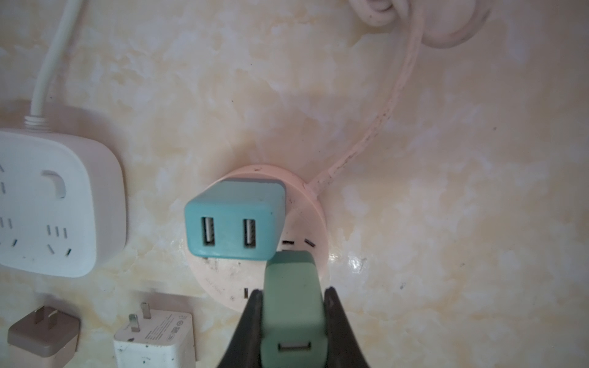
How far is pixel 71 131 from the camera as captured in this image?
6.31 inches

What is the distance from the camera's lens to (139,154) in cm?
16.1

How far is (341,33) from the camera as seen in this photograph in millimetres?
135

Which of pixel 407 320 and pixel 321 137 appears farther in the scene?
pixel 407 320

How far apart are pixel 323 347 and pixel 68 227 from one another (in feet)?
0.606

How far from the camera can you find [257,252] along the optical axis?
0.089 metres

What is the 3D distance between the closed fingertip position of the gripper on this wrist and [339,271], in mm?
89

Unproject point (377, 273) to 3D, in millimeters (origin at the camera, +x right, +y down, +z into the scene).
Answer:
(70, 69, 170)

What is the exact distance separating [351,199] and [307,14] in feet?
0.401

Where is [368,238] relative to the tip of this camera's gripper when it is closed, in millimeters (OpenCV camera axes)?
(61, -10, 70)

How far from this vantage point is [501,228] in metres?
0.155

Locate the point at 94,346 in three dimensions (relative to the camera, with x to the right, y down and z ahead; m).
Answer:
(-0.201, 0.154, 0.208)

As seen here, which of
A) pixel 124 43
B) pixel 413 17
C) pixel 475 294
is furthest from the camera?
pixel 475 294

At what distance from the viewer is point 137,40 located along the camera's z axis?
0.144m

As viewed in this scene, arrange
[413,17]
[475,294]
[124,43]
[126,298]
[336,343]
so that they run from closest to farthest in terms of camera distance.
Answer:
[336,343]
[413,17]
[124,43]
[475,294]
[126,298]

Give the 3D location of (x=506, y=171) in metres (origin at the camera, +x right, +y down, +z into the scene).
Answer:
(0.152, -0.009, 0.146)

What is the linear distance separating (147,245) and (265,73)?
0.166 m

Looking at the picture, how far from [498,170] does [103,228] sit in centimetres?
28.8

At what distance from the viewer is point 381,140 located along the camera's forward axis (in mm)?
147

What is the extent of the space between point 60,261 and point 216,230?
15.5 cm

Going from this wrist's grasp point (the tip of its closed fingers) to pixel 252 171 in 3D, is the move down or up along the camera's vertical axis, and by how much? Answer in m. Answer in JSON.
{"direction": "up", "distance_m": 0.058}

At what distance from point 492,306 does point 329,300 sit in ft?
0.594

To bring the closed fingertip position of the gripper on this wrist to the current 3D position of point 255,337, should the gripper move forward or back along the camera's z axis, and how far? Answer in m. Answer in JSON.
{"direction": "back", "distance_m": 0.024}

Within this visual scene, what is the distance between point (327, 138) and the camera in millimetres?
149

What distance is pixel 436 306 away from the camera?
17.3cm

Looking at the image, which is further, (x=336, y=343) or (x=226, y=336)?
(x=226, y=336)
